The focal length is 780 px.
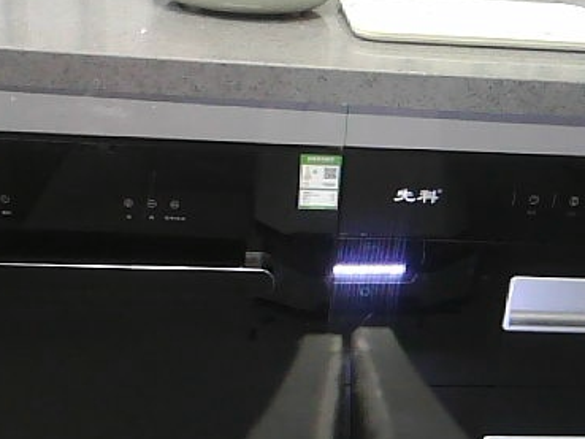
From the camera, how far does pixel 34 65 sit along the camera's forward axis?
0.794 metres

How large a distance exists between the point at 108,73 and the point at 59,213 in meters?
0.170

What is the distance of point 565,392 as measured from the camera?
0.995 metres

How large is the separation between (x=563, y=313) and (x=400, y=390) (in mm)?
895

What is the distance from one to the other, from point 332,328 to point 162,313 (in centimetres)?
19.5

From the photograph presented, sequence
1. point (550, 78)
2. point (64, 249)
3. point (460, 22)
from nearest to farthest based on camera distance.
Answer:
1. point (550, 78)
2. point (64, 249)
3. point (460, 22)

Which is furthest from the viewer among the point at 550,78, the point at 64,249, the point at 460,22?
the point at 460,22

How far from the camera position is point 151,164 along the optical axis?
0.840 meters

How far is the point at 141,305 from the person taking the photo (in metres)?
0.898

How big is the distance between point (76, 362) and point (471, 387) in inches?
18.74

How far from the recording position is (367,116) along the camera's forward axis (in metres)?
0.815

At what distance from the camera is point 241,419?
0.987m

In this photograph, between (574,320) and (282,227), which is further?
(574,320)

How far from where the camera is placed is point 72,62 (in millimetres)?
793

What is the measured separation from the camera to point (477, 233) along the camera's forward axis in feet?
2.890

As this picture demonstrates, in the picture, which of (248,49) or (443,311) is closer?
(248,49)

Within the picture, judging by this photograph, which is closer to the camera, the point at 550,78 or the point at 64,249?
the point at 550,78

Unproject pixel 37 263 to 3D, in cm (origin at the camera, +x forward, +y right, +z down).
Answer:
(87.4, -27.5, 4.7)

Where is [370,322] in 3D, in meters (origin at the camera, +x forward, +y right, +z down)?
(0.929, 0.092, 0.122)

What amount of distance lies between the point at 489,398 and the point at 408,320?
169 mm

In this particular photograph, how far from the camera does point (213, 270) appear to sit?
882 millimetres

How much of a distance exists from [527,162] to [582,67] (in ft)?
0.420

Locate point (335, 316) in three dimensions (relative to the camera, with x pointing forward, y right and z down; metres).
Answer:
(0.922, 0.050, 0.113)
